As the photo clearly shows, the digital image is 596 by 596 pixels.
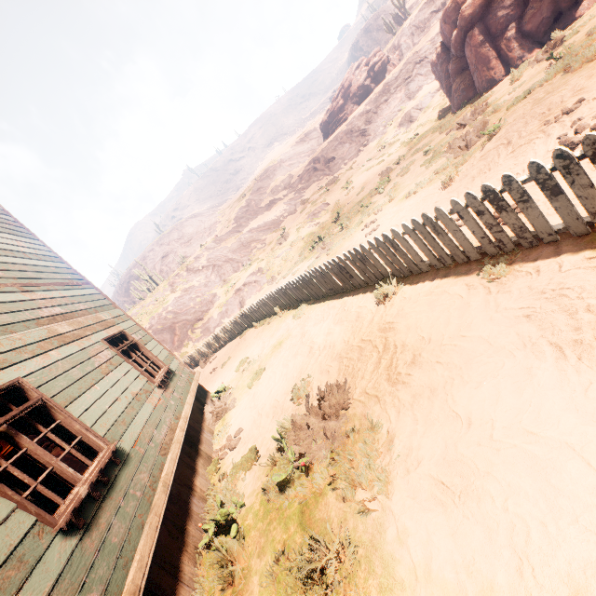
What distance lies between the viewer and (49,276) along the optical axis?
6.92 metres

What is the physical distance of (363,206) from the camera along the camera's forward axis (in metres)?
15.6

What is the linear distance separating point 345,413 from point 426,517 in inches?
58.1

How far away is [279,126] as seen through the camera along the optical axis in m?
77.6

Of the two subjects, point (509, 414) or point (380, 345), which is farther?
point (380, 345)

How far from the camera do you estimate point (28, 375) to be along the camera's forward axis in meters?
4.01

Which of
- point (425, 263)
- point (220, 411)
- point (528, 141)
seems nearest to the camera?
point (425, 263)

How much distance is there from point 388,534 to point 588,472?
1.45 m

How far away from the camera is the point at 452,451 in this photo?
8.37 feet

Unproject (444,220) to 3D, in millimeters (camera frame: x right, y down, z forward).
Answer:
(2136, -1132, 4340)

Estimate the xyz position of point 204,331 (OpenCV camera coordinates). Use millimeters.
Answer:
(-7788, 2751, 24797)

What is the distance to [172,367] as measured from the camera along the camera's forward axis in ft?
27.4

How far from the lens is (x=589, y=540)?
1.61 metres

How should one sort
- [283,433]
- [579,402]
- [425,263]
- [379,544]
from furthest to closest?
[425,263] > [283,433] > [379,544] > [579,402]

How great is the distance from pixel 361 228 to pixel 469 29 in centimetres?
1218

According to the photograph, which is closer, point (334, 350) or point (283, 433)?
point (283, 433)

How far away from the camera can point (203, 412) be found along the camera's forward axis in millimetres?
7836

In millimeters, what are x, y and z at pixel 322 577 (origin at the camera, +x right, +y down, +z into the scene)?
(201, 2283, 2432)

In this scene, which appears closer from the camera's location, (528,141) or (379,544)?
(379,544)

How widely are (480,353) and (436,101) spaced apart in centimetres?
3493

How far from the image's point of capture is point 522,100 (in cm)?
818

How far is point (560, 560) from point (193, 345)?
24853 millimetres

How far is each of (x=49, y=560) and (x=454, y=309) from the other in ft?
16.1
